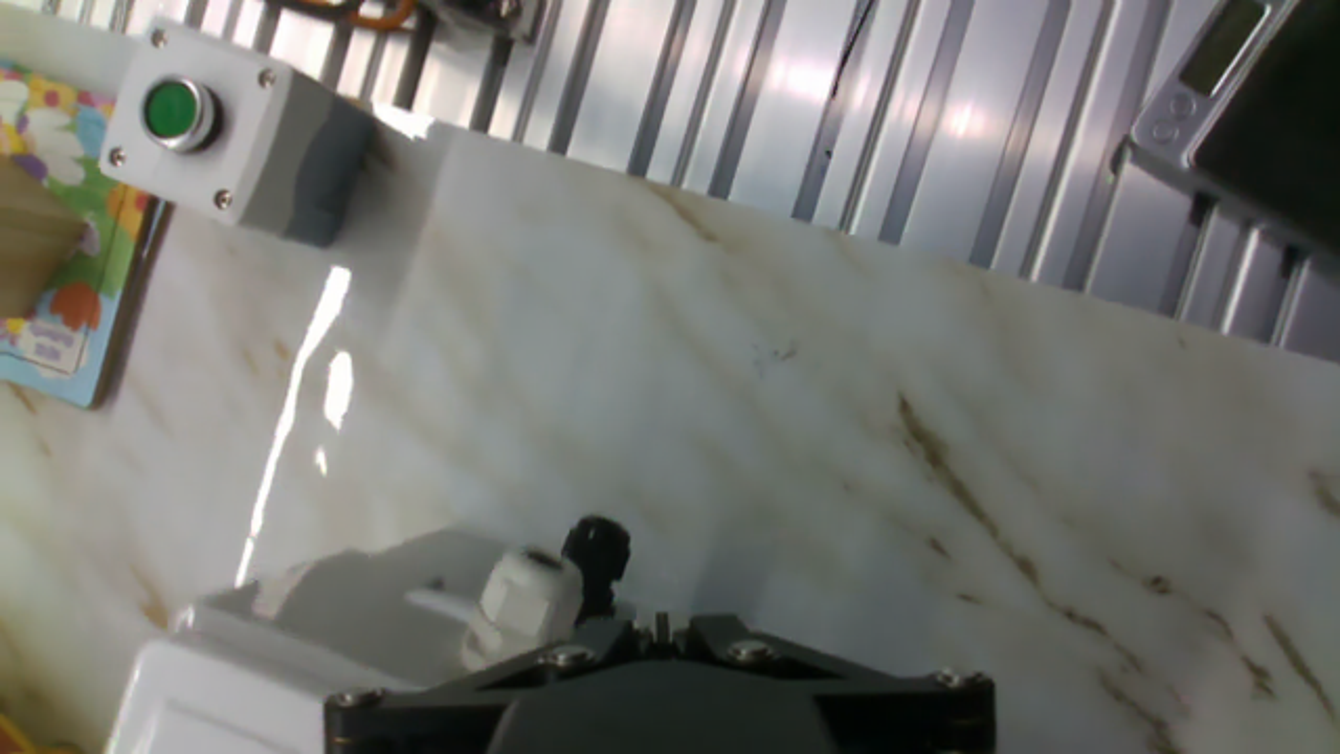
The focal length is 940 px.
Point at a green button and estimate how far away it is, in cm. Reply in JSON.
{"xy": [170, 103], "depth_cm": 38.7}
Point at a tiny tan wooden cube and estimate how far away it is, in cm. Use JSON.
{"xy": [38, 223], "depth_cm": 44.7}
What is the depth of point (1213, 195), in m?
0.396
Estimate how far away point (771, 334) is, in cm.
42.9
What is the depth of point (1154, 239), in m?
0.406
